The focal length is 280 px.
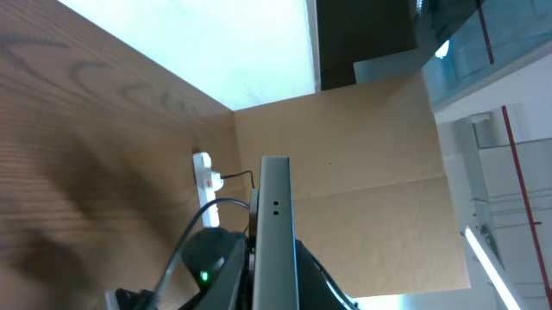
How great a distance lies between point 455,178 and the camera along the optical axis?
3.390m

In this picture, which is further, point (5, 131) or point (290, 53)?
point (290, 53)

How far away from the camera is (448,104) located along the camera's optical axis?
290.1 cm

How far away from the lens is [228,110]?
3.798ft

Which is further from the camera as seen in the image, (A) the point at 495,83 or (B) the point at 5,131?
(A) the point at 495,83

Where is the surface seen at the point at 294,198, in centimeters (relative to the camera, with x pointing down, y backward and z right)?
(17.1, -112.1, 6.5)

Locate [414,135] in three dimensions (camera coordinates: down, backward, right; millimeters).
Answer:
(-77, -1070, 521)

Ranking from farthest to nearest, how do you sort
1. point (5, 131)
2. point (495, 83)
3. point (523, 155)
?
point (523, 155)
point (495, 83)
point (5, 131)

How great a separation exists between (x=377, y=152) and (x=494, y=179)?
2.802 metres

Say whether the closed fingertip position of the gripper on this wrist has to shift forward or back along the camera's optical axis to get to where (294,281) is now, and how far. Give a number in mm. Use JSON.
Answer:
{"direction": "back", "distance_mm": 28}

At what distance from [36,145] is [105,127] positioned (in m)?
0.125

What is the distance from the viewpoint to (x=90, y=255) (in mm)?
387

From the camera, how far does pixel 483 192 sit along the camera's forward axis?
10.155 feet

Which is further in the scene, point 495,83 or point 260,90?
point 495,83

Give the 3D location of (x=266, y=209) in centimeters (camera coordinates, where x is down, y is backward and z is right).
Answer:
(1.7, -8.6, -0.4)

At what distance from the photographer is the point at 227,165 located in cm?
103.2

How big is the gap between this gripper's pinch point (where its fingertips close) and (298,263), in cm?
2.2

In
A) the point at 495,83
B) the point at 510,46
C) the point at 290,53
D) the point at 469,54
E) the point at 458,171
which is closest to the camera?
the point at 290,53

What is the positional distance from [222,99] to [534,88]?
2.936 metres

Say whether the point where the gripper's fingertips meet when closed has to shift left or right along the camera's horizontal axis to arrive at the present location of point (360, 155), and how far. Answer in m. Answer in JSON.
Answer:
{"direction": "right", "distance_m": 0.323}

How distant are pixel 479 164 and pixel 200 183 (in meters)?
3.411

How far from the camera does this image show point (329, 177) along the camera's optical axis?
1107 millimetres

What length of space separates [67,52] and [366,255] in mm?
1054

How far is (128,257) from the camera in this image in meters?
0.458

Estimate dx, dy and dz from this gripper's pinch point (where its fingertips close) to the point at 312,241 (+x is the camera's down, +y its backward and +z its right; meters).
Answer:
(0.301, -0.994, 0.134)

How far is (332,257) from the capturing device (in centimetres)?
107.2

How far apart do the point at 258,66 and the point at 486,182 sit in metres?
3.316
